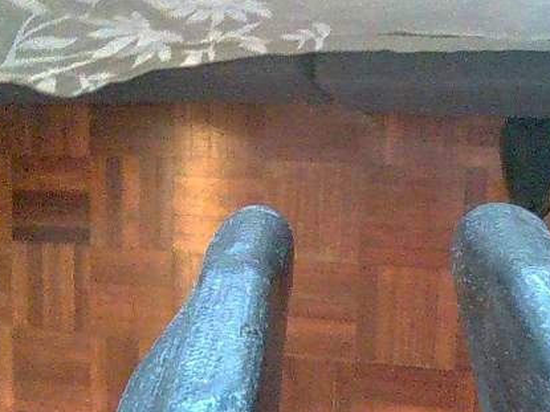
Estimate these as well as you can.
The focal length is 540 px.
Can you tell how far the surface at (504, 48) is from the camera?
0.390 m
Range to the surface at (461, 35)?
0.371 m
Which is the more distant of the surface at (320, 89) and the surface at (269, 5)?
the surface at (320, 89)
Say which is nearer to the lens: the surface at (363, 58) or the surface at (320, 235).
the surface at (363, 58)
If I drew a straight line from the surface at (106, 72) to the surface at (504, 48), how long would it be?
0.333 m
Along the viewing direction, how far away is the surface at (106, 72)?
0.486 m
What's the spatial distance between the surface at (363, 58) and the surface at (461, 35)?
0.089 m
